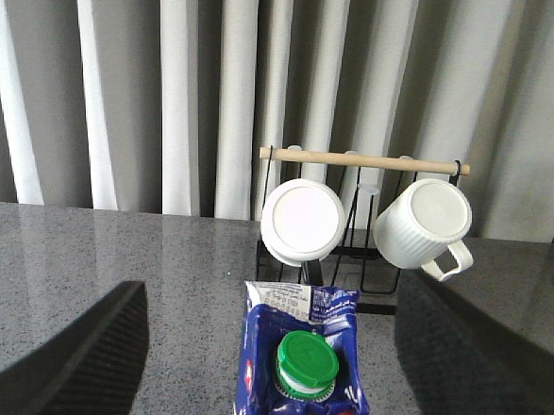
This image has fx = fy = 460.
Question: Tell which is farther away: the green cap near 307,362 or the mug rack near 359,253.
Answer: Between the green cap near 307,362 and the mug rack near 359,253, the greater distance from the camera belongs to the mug rack.

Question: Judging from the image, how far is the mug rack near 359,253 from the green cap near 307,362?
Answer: From the mug rack near 359,253 to the green cap near 307,362 it is 45.3 cm.

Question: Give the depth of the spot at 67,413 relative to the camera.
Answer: From where the picture was taken, the spot at 67,413 is about 7.4 cm away.

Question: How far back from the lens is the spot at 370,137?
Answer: The distance from the camera to the spot at 370,137 is 67.4 cm.

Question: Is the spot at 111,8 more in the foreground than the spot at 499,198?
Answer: Yes

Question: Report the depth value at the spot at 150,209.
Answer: The spot at 150,209 sits 76.1 cm from the camera.

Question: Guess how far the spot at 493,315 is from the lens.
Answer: Relative to the camera, the spot at 493,315 sits at a depth of 58.6 cm.

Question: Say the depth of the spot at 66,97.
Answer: Looking through the camera, the spot at 66,97 is about 68.2 cm away.

